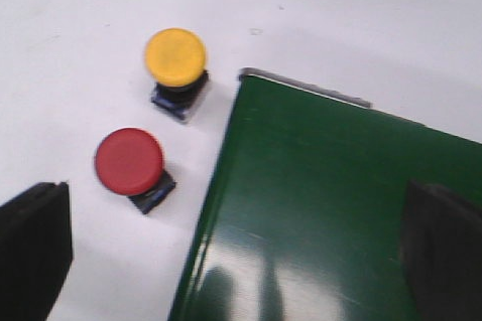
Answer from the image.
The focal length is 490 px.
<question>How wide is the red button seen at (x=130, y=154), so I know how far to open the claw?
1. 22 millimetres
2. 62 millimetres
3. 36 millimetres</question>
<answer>3</answer>
